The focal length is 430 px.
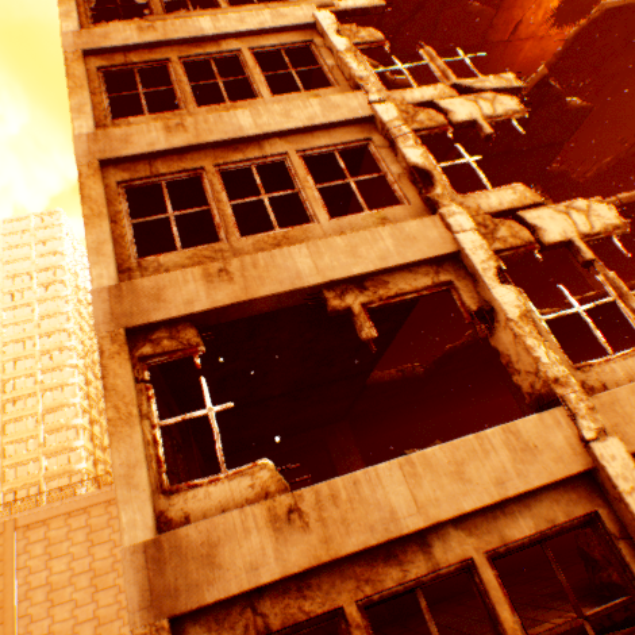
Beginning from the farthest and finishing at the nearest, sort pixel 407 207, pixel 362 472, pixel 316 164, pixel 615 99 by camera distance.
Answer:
pixel 615 99 > pixel 316 164 > pixel 407 207 > pixel 362 472

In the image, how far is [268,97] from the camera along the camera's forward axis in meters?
7.63

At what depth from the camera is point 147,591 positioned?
3.82 meters

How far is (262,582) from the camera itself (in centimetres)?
400

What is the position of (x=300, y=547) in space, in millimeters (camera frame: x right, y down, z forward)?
(-184, 2215, 4189)

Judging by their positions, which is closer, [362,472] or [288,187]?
[362,472]

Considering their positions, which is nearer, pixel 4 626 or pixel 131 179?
pixel 131 179

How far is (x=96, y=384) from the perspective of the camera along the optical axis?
6747 centimetres

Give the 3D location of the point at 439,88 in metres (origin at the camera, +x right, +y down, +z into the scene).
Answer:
(2.24, -4.29, 8.35)

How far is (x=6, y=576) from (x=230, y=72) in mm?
50424

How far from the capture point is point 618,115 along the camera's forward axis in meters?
21.1

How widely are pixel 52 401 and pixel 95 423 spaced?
8.39 m

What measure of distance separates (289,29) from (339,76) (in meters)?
1.71

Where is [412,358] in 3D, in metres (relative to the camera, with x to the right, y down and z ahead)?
(4.62, 2.06, 22.28)

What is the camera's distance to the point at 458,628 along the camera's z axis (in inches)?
392

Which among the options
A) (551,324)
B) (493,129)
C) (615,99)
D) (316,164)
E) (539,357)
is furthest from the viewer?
(615,99)

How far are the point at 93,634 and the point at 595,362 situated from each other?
49198mm

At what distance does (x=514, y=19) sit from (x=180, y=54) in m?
16.1

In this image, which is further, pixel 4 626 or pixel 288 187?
pixel 4 626

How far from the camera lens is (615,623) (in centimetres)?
652

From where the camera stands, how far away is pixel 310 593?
13.5ft

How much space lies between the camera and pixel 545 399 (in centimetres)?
554

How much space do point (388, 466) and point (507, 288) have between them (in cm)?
290
